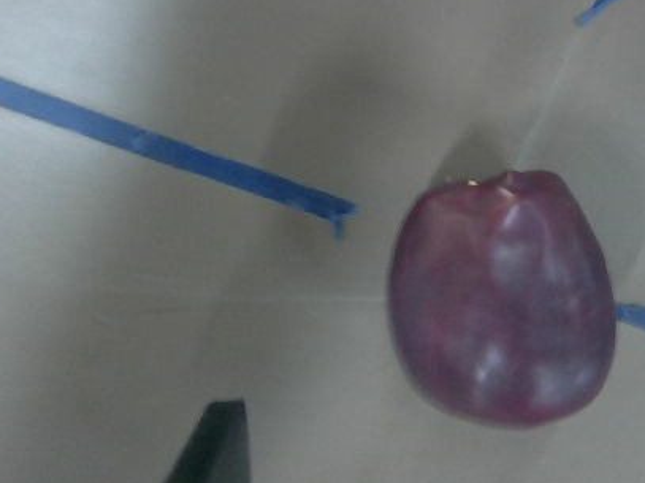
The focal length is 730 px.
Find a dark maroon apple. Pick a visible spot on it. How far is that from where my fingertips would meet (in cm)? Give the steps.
Where the fingertips would meet: pixel (467, 413), depth: about 16.0 cm
Dark maroon apple: pixel (498, 290), depth: about 25.3 cm
Ahead = object depth - fingertip depth = 25.3 - 16.0 = 9.3 cm
Right of the fingertips: about 1.8 cm
Down from the fingertips: about -0.9 cm
Distance = sqrt(ahead^2 + right^2 + down^2) = sqrt(9.3^2 + 1.8^2 + (-0.9)^2) = 9.5 cm
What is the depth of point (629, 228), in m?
0.310
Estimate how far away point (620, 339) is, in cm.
32.5
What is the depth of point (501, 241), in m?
0.254
